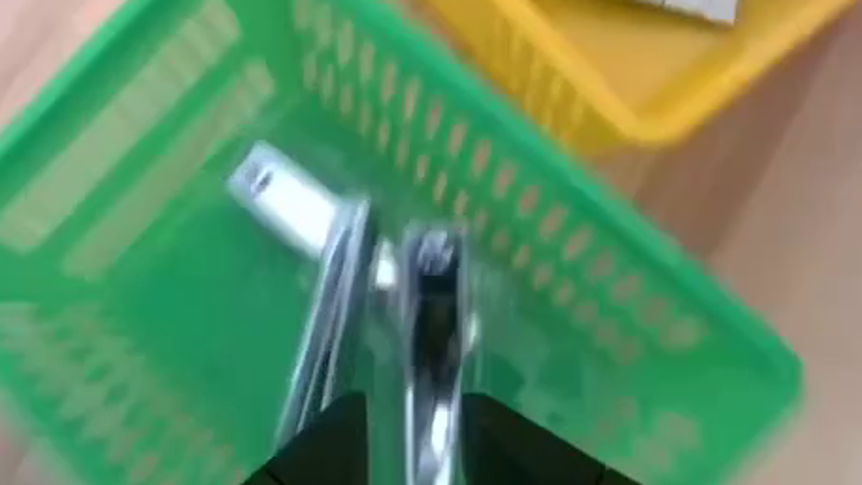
After a quarter turn to the right, which edge would the green basket at (116, 293) be closer to, the top or bottom?
Answer:
top
If the camera had to face the green basket at (116, 293) squarely, which way would it rotate, left or right?
Answer:
left
